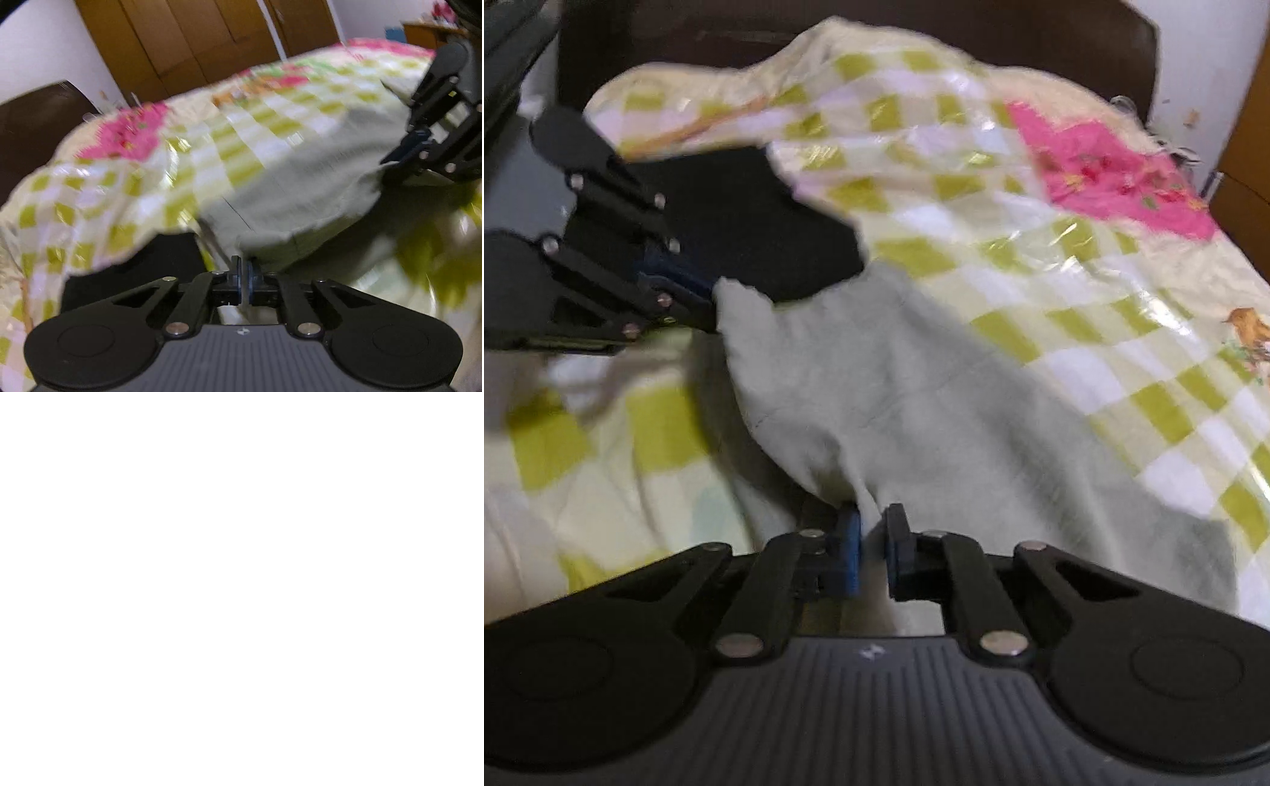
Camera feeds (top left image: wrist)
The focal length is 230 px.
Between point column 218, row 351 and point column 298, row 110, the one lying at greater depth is point column 298, row 110.
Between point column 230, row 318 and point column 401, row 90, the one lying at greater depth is point column 401, row 90.
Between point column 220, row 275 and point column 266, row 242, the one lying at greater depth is point column 266, row 242.
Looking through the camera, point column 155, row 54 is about 1774 mm away.
